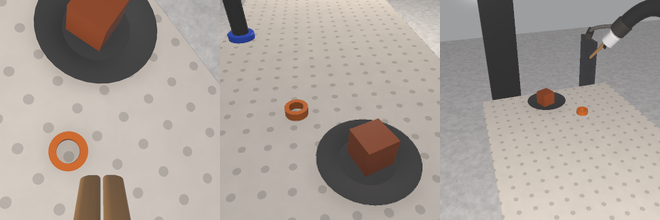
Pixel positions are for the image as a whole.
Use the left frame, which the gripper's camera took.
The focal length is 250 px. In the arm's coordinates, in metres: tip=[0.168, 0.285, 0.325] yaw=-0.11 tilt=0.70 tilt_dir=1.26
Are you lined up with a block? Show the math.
Block: pixel (94, 19)
Going straight down, the gripper lands at: (70, 166)
Gap right in the picture ≈ 0.026 m
Gap up in the picture ≈ 0.185 m
Picture right, in the arm's axes = (cos(yaw), sin(yaw)) = (cos(-0.11), sin(-0.11)) = (0.994, -0.110)
Picture up, in the arm's axes = (-sin(yaw), cos(yaw)) = (0.110, 0.994)
Move = gap right × picture right + gap up × picture up = 0.026 × (0.994, -0.110) + 0.185 × (0.110, 0.994) = (0.046, 0.181) m
Goal = tip + move = (0.168, 0.285) + (0.046, 0.181) = (0.214, 0.466) m
Length of the move = √(0.046² + 0.181²) = 0.187 m
Lined up (within 0.02 m)? 0.187 ≥ 0.02, so no
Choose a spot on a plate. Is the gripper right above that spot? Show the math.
Plate: pixel (85, 58)
Going straight down, the gripper lands at: (70, 166)
Gap right in the picture ≈ 0.021 m
Gap up in the picture ≈ 0.156 m
Picture right, in the arm's axes = (cos(yaw), sin(yaw)) = (cos(-0.11), sin(-0.11)) = (0.994, -0.110)
Picture up, in the arm's axes = (-sin(yaw), cos(yaw)) = (0.110, 0.994)
Move = gap right × picture right + gap up × picture up = 0.021 × (0.994, -0.110) + 0.156 × (0.110, 0.994) = (0.038, 0.153) m
Goal = tip + move = (0.168, 0.285) + (0.038, 0.153) = (0.206, 0.438) m
Length of the move = √(0.038² + 0.153²) = 0.158 m
Lined up (within 0.02 m)? 0.158 ≥ 0.02, so no
